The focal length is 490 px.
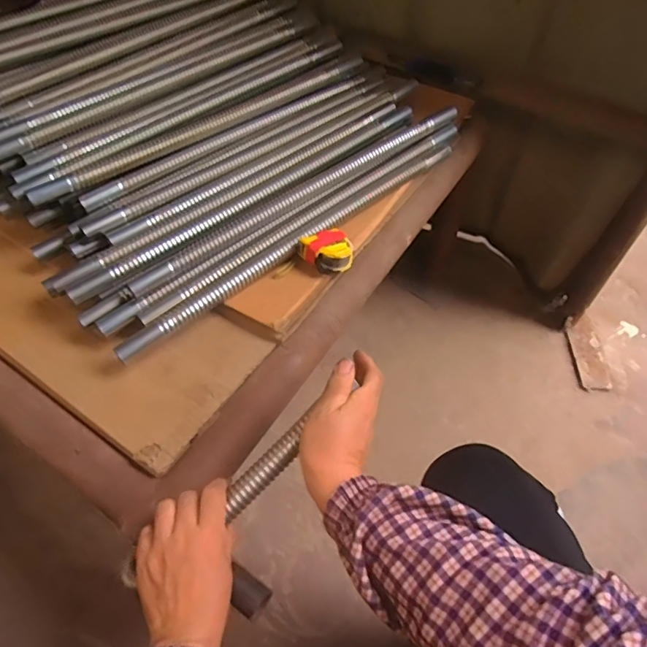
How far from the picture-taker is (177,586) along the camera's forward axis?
1.300ft

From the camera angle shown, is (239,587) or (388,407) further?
(388,407)

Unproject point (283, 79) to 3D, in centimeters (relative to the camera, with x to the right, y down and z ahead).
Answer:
(-6.5, -40.0, 80.3)

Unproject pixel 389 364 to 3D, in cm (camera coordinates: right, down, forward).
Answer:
(13.5, 8.3, 100.2)

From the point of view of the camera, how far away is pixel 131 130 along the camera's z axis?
2.335 ft

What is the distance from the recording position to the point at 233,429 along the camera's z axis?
52.7 cm

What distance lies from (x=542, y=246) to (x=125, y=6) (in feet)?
3.082

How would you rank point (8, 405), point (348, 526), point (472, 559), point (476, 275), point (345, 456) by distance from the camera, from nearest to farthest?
point (472, 559)
point (348, 526)
point (345, 456)
point (8, 405)
point (476, 275)

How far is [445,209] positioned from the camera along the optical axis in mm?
1186

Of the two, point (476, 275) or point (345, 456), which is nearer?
point (345, 456)

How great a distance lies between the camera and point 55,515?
89.2cm

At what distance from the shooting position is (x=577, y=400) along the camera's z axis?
0.980 meters

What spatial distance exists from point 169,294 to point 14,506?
618 millimetres

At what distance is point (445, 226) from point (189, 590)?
39.19 inches

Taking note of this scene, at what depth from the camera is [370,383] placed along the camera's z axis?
1.533 feet

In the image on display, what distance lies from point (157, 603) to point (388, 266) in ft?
1.580

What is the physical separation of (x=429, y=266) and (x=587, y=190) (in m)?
0.374

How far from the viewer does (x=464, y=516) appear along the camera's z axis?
0.371 m

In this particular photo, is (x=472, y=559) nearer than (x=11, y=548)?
Yes

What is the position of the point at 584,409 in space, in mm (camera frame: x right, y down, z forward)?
(517, 170, 969)

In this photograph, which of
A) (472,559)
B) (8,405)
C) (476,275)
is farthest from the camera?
(476,275)

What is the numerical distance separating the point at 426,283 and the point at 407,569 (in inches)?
35.42

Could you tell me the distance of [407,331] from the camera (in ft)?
3.472
